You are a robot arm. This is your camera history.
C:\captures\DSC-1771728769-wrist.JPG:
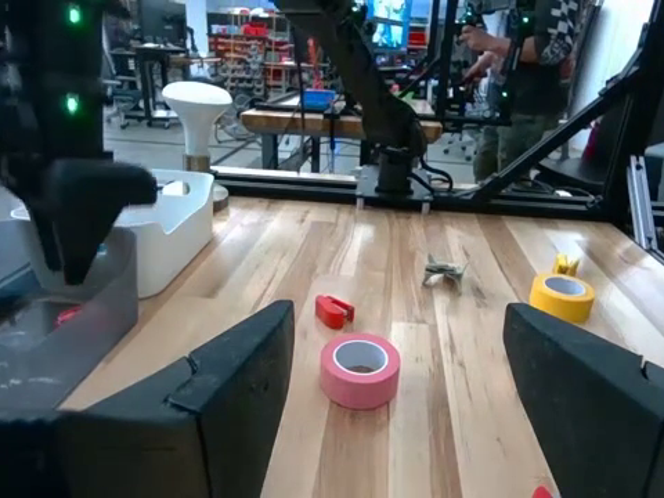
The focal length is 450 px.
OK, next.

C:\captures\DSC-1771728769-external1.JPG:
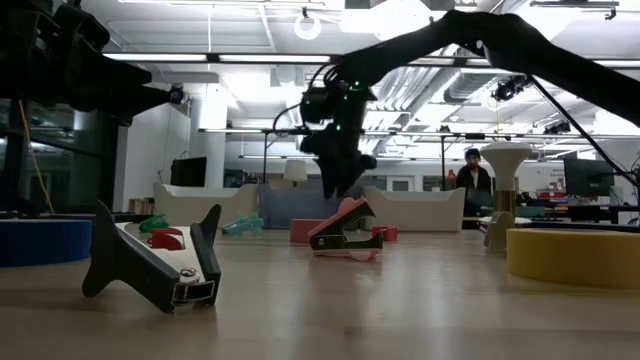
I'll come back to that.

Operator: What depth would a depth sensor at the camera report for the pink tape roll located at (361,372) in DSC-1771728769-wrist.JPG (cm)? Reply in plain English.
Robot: Looks like 32.2 cm.
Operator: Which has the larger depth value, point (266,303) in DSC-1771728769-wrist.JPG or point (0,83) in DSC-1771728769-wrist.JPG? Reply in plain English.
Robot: It's point (266,303) in DSC-1771728769-wrist.JPG.
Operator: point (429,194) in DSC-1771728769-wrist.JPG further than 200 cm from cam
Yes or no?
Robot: No.
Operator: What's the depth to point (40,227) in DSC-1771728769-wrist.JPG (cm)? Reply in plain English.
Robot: About 37.3 cm.
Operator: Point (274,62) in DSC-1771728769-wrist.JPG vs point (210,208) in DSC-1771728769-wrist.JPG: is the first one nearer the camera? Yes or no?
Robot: No.
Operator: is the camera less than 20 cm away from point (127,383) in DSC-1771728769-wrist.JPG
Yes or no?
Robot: No.
